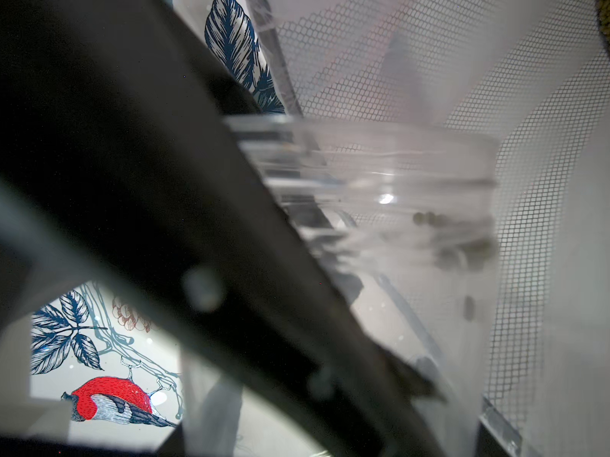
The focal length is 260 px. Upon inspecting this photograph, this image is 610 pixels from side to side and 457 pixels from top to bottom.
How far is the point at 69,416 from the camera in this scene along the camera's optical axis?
520mm

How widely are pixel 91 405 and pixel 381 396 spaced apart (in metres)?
0.693

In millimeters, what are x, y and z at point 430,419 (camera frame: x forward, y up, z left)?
(115, -82, -58)

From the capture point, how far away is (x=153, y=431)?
0.540 metres

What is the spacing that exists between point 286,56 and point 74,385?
0.668 metres

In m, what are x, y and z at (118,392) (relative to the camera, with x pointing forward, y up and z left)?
(0.522, -0.293, 0.353)

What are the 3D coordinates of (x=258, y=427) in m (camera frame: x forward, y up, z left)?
(0.067, -0.047, 0.012)

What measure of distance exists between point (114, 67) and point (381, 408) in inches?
2.25

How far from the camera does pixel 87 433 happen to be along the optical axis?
528 mm

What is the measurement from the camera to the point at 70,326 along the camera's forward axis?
0.497 meters

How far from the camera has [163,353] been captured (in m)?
0.520

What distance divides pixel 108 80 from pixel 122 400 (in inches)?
26.68

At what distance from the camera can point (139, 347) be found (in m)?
0.514

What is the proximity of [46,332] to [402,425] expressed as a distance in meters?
0.661

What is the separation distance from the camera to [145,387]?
525mm

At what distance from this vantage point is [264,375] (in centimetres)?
3.7

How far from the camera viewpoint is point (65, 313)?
1.618ft
